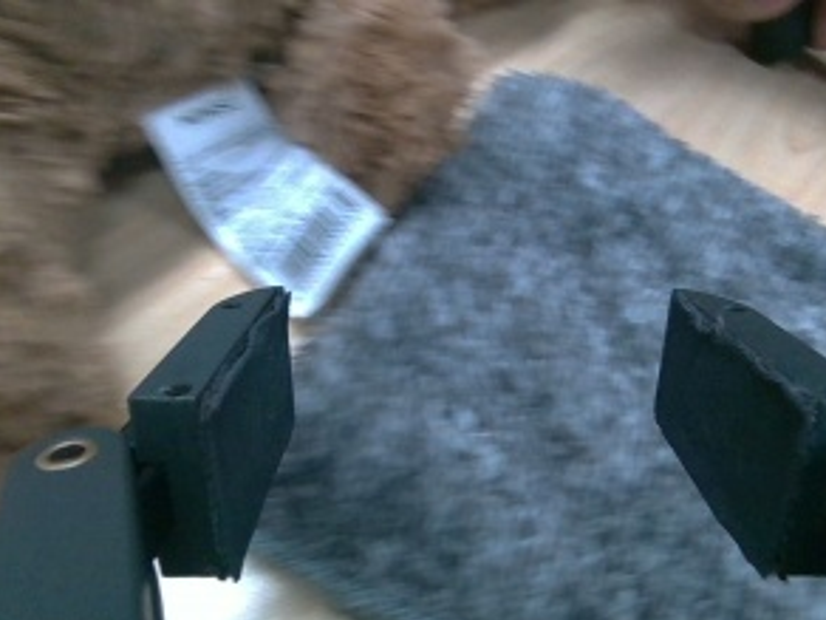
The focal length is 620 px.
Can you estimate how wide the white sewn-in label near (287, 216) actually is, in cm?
Around 3.7 cm across.

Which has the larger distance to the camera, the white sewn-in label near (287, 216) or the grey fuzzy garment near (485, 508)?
I think the white sewn-in label.

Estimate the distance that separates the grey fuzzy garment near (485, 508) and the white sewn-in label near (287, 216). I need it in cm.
That's roughly 9.5 cm.

